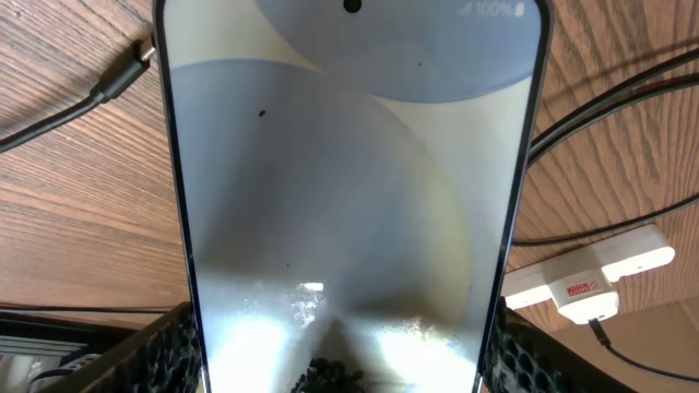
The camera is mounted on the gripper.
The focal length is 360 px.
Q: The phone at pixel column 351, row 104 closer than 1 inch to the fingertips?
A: no
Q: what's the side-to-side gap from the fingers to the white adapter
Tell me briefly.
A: Probably 8.0 inches right.
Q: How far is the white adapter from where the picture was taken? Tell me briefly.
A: Approximately 12.7 inches.
